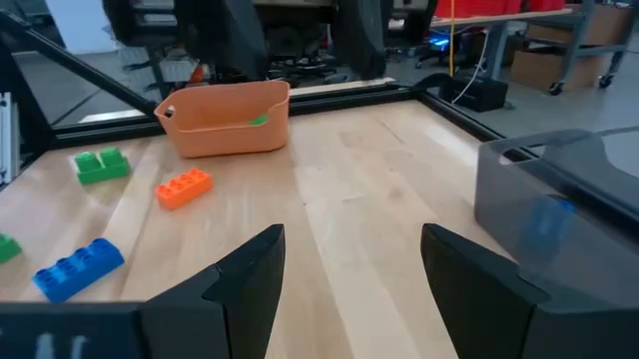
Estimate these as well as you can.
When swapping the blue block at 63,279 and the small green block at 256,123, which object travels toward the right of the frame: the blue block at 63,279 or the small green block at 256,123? the blue block
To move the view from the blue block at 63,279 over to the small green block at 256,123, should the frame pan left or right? right
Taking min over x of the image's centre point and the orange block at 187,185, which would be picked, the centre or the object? the object
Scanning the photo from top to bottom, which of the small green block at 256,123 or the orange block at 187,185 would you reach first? the small green block
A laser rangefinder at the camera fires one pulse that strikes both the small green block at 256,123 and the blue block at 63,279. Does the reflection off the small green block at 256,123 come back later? yes
